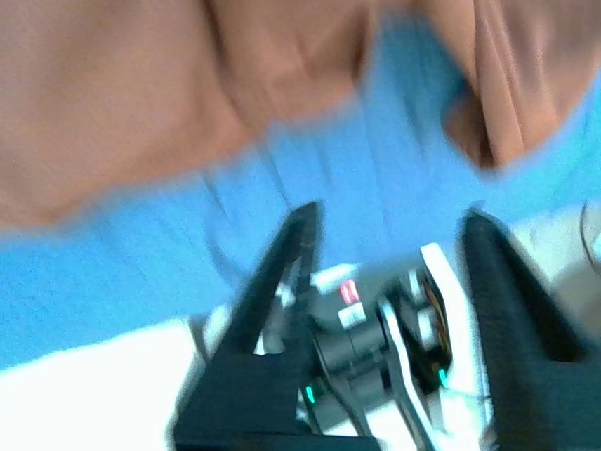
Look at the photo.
**Question:** Given 10 cm, is the spot at pixel <432, 95> nearer the camera than that?
**Answer:** no

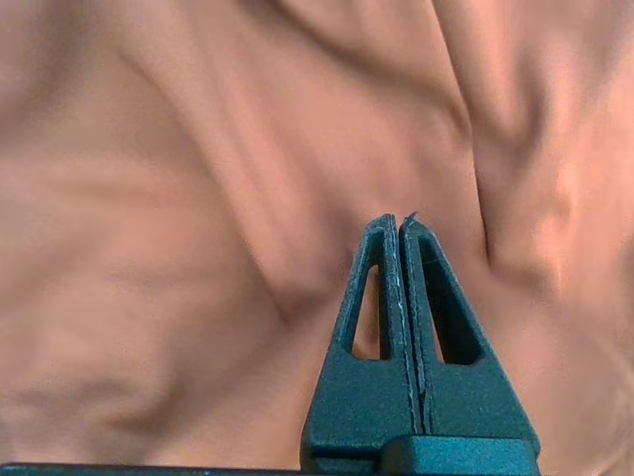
**Question:** Given 9 cm, is the spot at pixel <541, 262> nearer the camera than that?
**Answer:** no

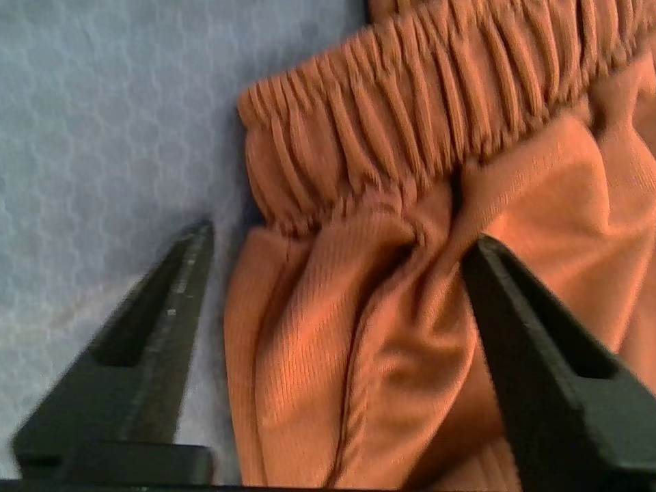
**Question:** Given 8 cm, is the spot at pixel <391, 408> nearer the camera than that?
**Answer:** no

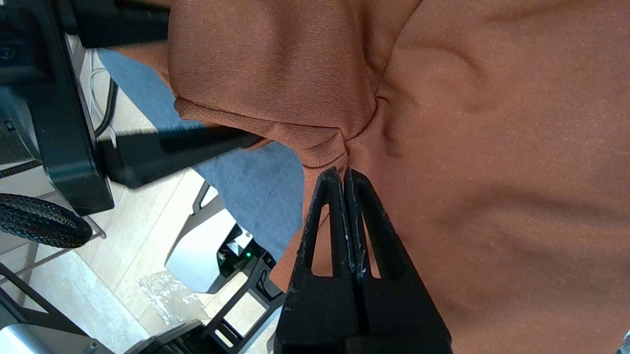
**Question:** Given 310 cm, is the spot at pixel <89, 290> nearer the camera than that?
**Answer:** yes

